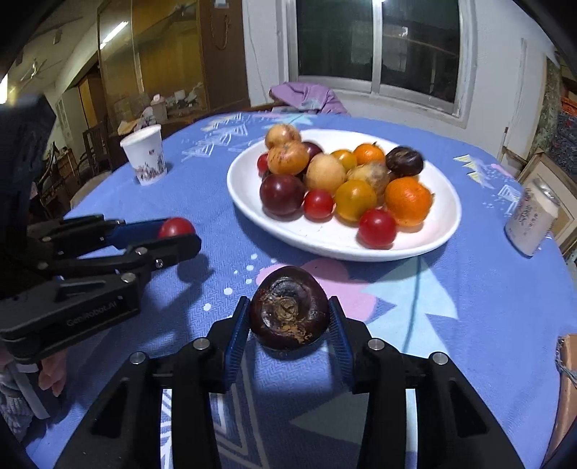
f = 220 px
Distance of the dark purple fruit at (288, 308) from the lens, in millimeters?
~111mm
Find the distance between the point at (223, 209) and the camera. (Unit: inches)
~9.2in
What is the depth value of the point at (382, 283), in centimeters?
~16.3cm
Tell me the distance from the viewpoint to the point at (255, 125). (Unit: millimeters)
~451mm
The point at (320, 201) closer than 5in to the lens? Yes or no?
No
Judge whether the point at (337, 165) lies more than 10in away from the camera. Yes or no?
No
